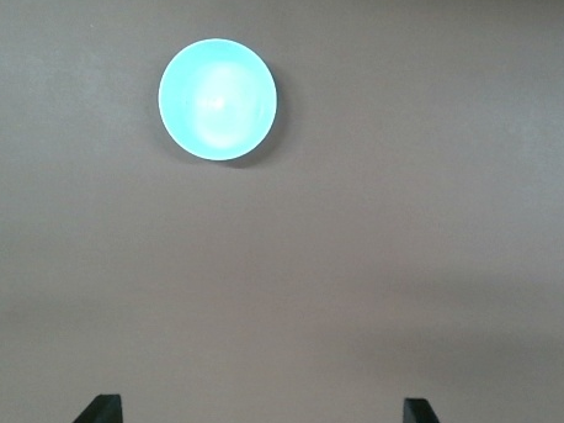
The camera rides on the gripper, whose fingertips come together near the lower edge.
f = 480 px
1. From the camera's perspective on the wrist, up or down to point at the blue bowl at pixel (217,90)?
up
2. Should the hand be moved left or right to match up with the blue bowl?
left
